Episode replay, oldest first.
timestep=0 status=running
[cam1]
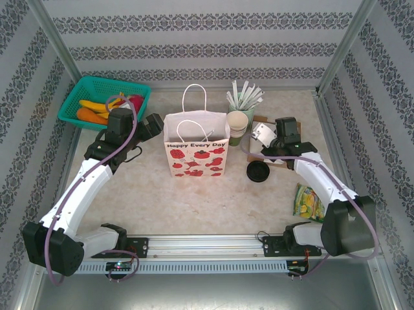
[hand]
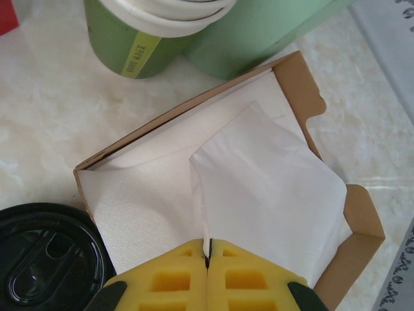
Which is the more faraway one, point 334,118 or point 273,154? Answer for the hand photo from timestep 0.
Point 334,118.
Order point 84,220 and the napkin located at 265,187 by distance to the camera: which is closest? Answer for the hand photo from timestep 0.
Point 84,220.
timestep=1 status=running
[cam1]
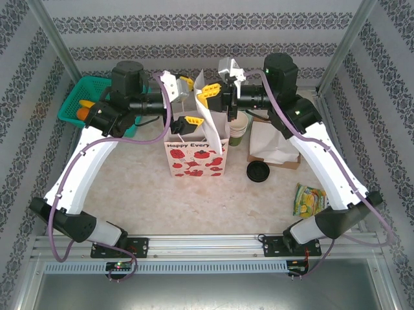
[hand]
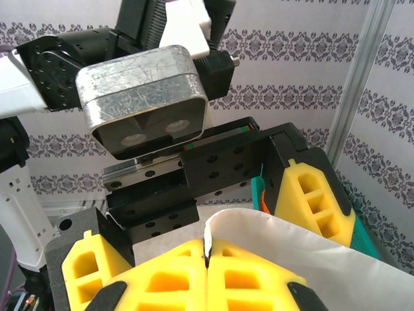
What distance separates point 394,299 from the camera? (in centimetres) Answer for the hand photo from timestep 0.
Around 38.4 centimeters.
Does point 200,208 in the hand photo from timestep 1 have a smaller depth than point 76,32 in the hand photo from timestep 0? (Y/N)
N.
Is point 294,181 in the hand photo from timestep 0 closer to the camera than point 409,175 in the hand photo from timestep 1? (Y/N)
Y.
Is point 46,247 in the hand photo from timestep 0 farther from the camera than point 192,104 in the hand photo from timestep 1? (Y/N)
Y.
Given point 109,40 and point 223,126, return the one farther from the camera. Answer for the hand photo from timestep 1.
Point 109,40.
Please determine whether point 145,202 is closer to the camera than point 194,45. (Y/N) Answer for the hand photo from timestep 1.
N.
